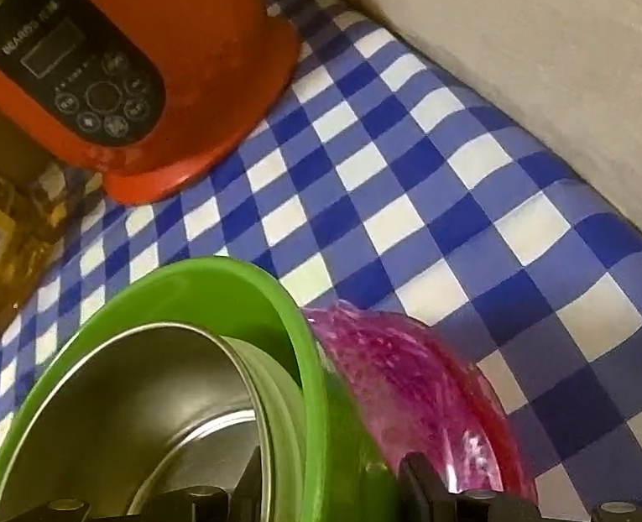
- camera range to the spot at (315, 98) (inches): 17
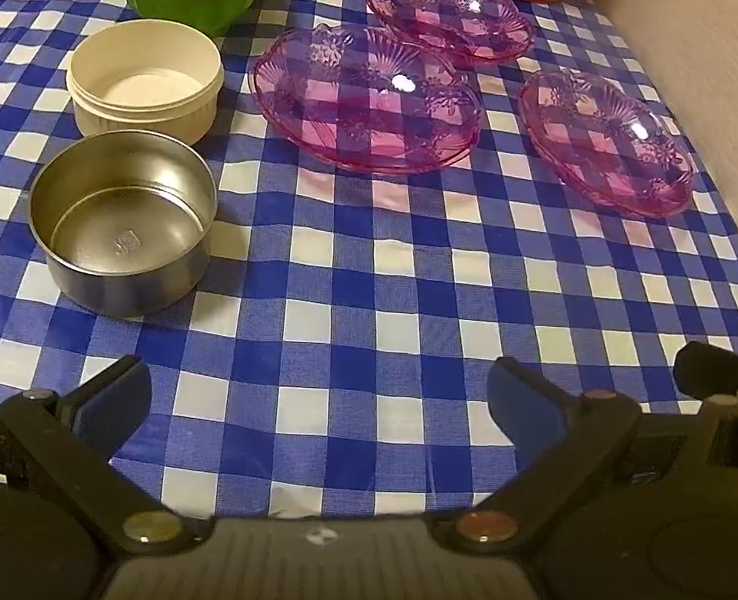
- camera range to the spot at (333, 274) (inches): 14
